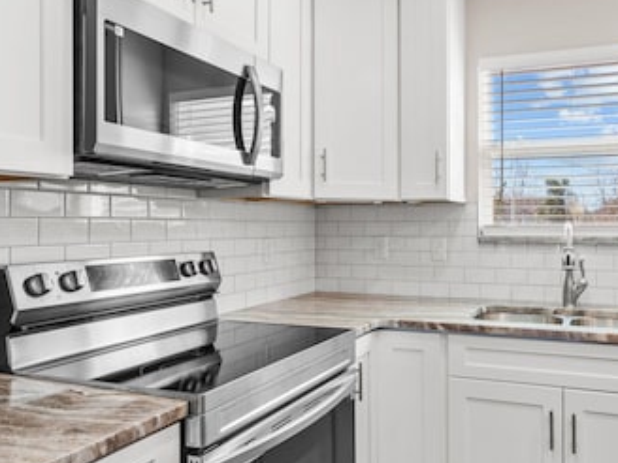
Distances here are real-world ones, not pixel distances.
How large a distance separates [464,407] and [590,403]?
45 cm

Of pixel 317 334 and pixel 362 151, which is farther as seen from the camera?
pixel 362 151

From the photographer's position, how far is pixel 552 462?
78.2 inches

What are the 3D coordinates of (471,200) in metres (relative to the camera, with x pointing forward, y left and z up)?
(2.80, -0.80, 0.15)

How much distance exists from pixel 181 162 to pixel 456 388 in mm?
1267

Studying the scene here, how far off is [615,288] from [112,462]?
2.16 m

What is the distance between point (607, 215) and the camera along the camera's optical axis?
2.52 metres

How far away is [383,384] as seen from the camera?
2.26 metres

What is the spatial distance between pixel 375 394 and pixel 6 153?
1480 millimetres

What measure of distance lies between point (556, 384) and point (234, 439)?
119cm

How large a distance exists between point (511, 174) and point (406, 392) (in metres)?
1.18

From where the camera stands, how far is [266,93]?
81.0 inches

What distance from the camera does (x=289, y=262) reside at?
9.66ft

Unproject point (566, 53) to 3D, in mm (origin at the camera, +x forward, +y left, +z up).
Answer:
(2591, -1186, 821)

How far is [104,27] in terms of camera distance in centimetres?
146

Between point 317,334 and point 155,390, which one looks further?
point 317,334

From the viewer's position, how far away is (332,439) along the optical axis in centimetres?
185

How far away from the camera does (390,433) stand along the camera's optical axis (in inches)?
89.2

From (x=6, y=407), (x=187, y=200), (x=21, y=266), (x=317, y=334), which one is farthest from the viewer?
(x=187, y=200)

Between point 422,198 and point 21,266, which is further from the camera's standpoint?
point 422,198

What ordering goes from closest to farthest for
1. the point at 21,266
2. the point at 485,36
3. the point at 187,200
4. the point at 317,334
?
1. the point at 21,266
2. the point at 317,334
3. the point at 187,200
4. the point at 485,36

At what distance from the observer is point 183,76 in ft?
5.51

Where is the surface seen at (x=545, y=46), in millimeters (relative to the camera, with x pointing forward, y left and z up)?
(2642, -1107, 868)
